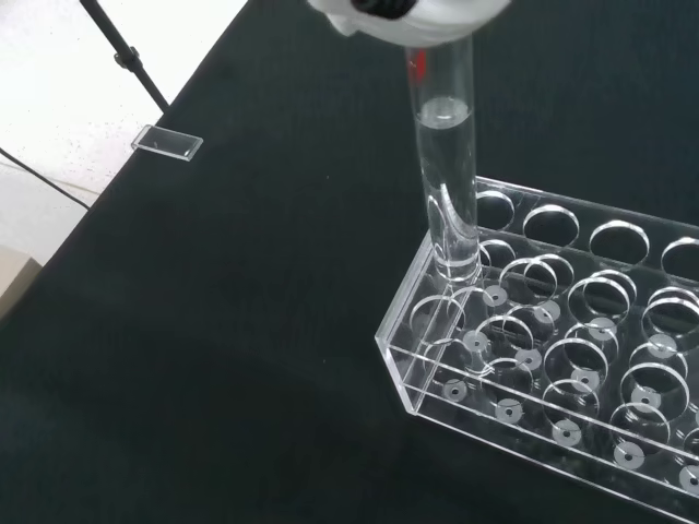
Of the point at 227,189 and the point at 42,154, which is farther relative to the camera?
the point at 42,154

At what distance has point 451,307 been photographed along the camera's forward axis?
0.289 meters

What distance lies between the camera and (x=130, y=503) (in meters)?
0.298

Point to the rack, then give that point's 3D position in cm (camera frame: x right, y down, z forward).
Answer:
(547,383), at (8.3, 5.1, 28.4)

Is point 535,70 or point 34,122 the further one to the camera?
point 34,122

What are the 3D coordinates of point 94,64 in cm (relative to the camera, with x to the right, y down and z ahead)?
(-67.5, -51.9, 176.2)

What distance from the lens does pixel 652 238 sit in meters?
0.250

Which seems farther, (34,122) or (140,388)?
(34,122)

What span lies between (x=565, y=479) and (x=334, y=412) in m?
0.100

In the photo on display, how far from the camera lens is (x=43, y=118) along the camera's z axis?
66.59 inches

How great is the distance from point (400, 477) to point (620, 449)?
3.47 inches

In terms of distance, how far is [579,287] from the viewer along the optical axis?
0.996 ft

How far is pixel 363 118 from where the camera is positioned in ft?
1.298

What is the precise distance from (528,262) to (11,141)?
5.495ft

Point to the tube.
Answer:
(443, 165)

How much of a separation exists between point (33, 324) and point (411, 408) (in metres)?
0.213

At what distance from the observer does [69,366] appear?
34.5 cm

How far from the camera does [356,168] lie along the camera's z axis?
0.376 m

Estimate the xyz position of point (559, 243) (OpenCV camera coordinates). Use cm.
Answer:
(9.8, -0.9, 31.7)
